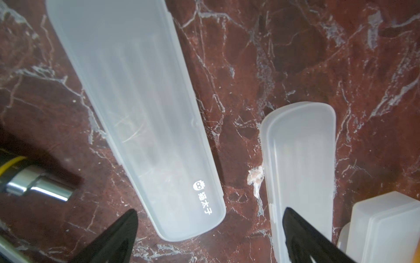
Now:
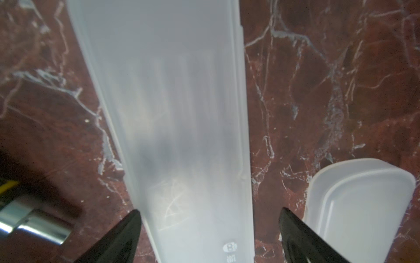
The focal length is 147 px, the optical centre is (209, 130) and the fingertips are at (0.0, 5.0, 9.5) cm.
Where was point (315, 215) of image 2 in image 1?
[267, 154]
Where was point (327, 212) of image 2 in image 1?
[273, 149]
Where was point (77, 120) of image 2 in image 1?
[67, 101]
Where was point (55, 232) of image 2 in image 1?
[60, 191]
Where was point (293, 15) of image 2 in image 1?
[211, 0]
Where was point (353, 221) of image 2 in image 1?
[296, 153]
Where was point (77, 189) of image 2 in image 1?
[74, 160]
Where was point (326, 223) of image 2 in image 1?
[275, 159]
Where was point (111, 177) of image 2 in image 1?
[99, 145]
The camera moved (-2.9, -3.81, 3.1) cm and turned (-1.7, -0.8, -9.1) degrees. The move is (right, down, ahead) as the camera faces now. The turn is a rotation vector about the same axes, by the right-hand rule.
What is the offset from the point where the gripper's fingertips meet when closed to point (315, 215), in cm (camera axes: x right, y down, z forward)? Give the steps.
Same point in image 1: (267, 154)
Lens distortion: small
Corrected for the turn = (267, 154) rotated by (1.7, 0.8, 9.1) degrees = (265, 159)
Parallax in y = 159 - 215 = -56 px
Pixels from centre = 159 - 130 = 29 px
Depth = (focal length · move down - pixels from centre · move ahead) / parallax = (147 · (-3.81) - 29 · 3.1) / (-56) = (-560.07 - 89.9) / (-56) = -649.97 / (-56) = 11.6 cm
Right of the camera ≈ 8.4 cm
Down from the camera ≈ 6.3 cm
From the fingertips = (right, down, depth) - fingertips = (8.4, 6.3, 11.6) - (0.0, 5.0, 9.5) = (8.4, 1.3, 2.1) cm
Between the fingers? no
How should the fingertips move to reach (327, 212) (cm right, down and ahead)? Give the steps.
Same point in image 1: (273, 149)
Lens distortion: small
Corrected for the turn = (273, 149) rotated by (1.7, 0.8, 9.1) degrees = (272, 155)
Parallax in y = 155 - 212 = -57 px
Pixels from centre = 155 - 130 = 25 px
Depth = (focal length · move down - pixels from centre · move ahead) / parallax = (147 · (-3.81) - 25 · 3.1) / (-57) = (-560.07 - 77.5) / (-57) = -637.57 / (-57) = 11.2 cm
Right of the camera ≈ 9.0 cm
Down from the camera ≈ 5.9 cm
From the fingertips = (right, down, depth) - fingertips = (9.0, 5.9, 11.2) - (0.0, 5.0, 9.5) = (9.0, 0.9, 1.7) cm
Between the fingers? no
